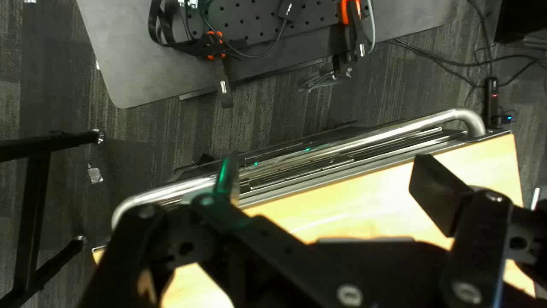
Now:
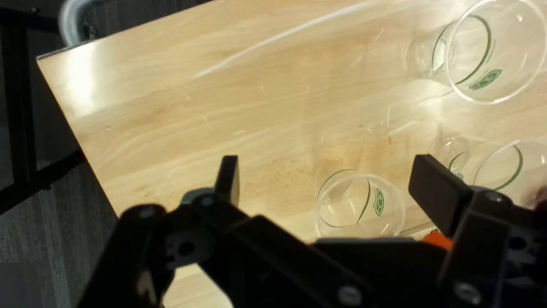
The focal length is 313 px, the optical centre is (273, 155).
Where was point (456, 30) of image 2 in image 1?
hidden
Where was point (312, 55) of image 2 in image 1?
hidden
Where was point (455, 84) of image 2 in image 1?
hidden
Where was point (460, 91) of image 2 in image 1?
hidden
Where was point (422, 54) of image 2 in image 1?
hidden
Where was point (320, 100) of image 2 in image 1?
hidden
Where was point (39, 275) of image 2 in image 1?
out of view
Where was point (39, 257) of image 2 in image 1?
out of view
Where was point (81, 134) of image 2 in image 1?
out of view
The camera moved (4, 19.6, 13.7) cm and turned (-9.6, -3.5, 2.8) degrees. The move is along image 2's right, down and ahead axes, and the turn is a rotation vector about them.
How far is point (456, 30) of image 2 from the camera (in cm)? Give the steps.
Match in image 1: hidden, so can't triangulate
Depth ≈ 36.6 cm
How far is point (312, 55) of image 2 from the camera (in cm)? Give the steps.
Match in image 1: hidden, so can't triangulate
Depth ≈ 36.8 cm
